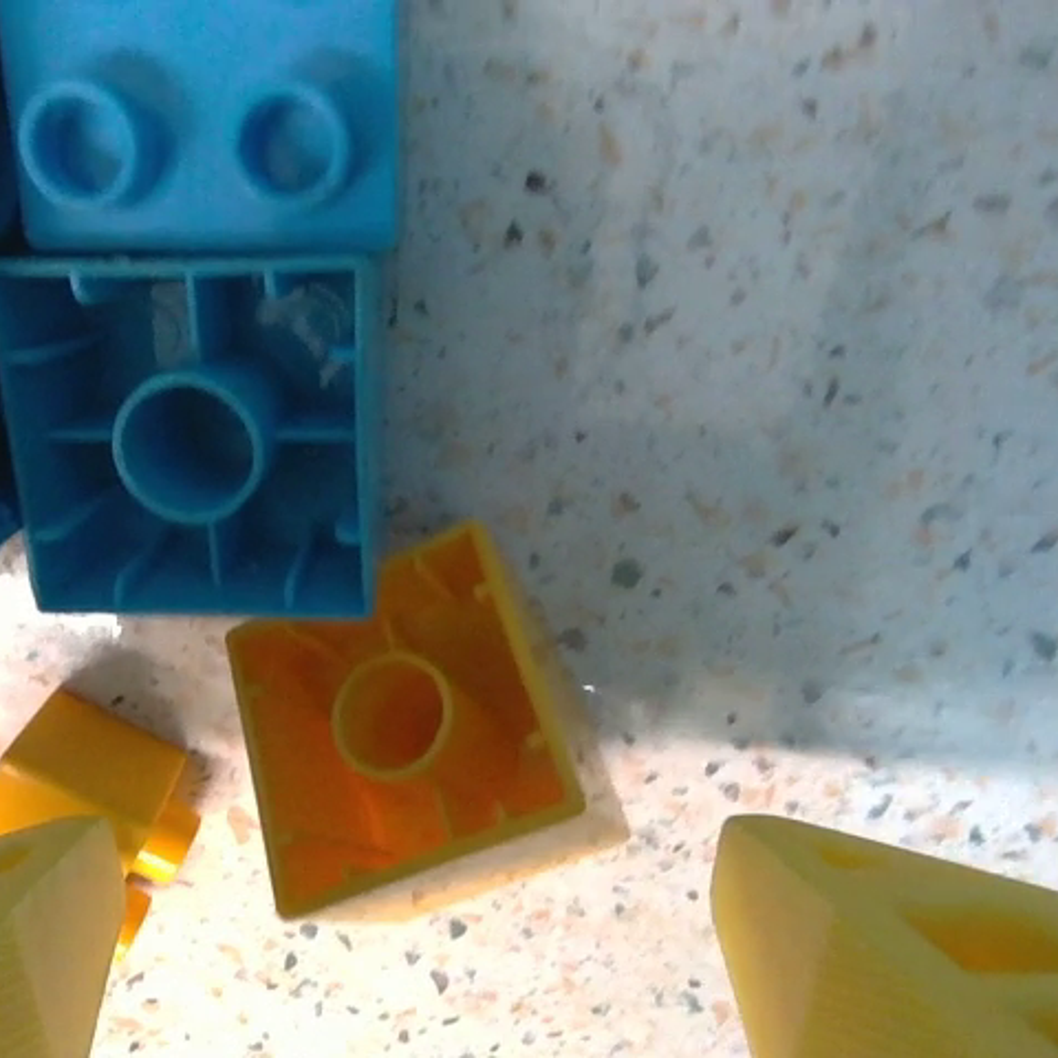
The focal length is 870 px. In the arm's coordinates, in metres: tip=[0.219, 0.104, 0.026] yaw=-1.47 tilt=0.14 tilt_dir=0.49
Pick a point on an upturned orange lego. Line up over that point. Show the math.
Upturned orange lego: pixel (400, 717)
Going straight down, the gripper lands at: (415, 858)
Error right in the image: about -0.002 m
Error up in the image: about 0.014 m
Image right, in the arm's axes = (cos(yaw), sin(yaw)) = (cos(-1.47), sin(-1.47)) = (0.101, -0.995)
Image up, in the arm's axes = (-sin(yaw), cos(yaw)) = (0.995, 0.101)
Move = error right * image right + error up * image up = -0.002 * (0.101, -0.995) + 0.014 * (0.995, 0.101) = (0.014, 0.003) m
New position = tip + move = (0.219, 0.104) + (0.014, 0.003) = (0.233, 0.107) m
Distance to move = sqrt(0.014^2 + 0.003^2) = 0.014 m
Lined up before moving (within 0.02 m)? 0.014 < 0.02, so yes
